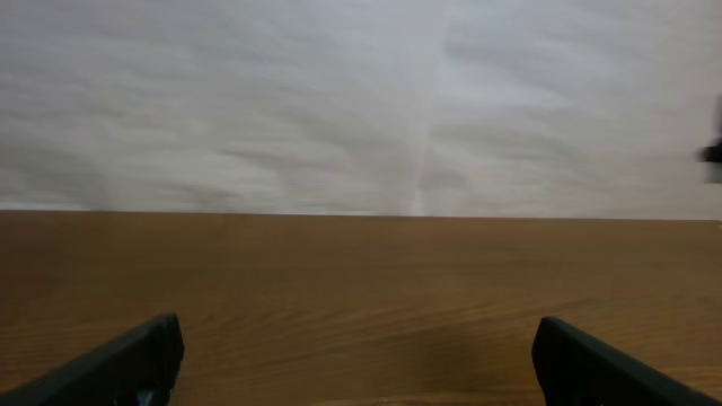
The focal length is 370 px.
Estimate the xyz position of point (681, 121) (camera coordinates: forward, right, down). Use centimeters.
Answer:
(73.5, 66.8, -16.8)

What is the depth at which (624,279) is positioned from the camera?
0.57 meters

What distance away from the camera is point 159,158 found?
59.2 cm

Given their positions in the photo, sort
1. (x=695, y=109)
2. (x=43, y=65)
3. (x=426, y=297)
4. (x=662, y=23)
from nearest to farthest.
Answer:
(x=426, y=297)
(x=43, y=65)
(x=662, y=23)
(x=695, y=109)

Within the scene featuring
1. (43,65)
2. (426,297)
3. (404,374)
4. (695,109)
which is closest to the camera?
(404,374)

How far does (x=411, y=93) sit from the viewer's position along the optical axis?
618 millimetres

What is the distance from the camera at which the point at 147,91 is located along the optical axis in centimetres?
54.8

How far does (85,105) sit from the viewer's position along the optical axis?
542 mm

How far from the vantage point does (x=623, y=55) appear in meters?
0.65

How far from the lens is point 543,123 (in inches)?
26.95

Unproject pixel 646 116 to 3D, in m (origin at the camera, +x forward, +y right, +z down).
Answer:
(0.716, 0.581, -0.172)

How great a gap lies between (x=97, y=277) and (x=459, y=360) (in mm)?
436

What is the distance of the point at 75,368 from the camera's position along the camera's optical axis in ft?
0.23

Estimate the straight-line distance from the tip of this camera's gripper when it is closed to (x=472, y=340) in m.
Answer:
0.36

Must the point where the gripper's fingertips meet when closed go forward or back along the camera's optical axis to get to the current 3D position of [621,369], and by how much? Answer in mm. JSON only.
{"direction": "back", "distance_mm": 31}

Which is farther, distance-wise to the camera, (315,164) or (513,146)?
(513,146)

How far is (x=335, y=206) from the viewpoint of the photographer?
26.82 inches

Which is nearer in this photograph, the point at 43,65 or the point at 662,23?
the point at 43,65

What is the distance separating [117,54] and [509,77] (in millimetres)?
622

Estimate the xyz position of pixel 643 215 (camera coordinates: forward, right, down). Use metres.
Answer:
(0.830, 0.666, 0.028)

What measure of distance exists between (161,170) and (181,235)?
0.12 meters

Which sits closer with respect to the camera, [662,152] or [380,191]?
[380,191]

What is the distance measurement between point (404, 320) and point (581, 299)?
0.27 m

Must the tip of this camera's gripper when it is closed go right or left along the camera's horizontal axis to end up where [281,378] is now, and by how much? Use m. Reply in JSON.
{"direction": "left", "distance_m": 0.066}

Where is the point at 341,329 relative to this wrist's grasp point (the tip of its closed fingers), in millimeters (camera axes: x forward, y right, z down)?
(306, -13, 103)

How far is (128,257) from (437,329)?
16.34 inches

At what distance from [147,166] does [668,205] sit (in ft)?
3.57
